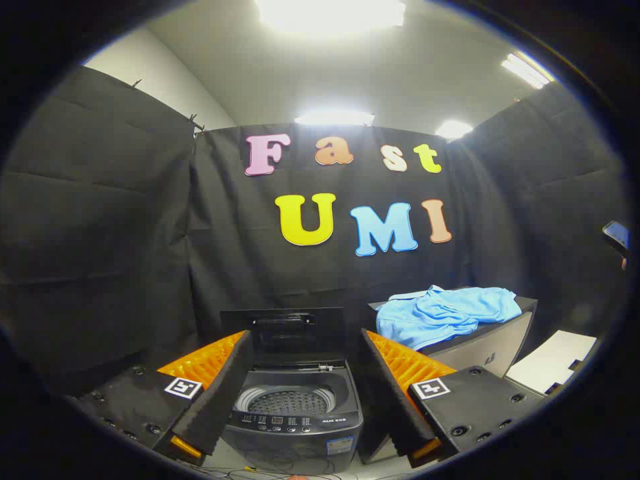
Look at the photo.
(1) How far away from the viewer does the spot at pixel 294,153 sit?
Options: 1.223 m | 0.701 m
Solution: 1.223 m
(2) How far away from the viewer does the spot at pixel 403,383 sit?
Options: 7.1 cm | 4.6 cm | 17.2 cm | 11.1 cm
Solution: 7.1 cm
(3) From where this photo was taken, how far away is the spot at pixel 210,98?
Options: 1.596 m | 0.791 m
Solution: 1.596 m
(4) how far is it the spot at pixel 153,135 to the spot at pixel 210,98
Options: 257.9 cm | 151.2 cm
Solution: 151.2 cm
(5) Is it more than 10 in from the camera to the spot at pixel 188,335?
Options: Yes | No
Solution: Yes
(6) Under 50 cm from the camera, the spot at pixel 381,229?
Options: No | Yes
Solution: No
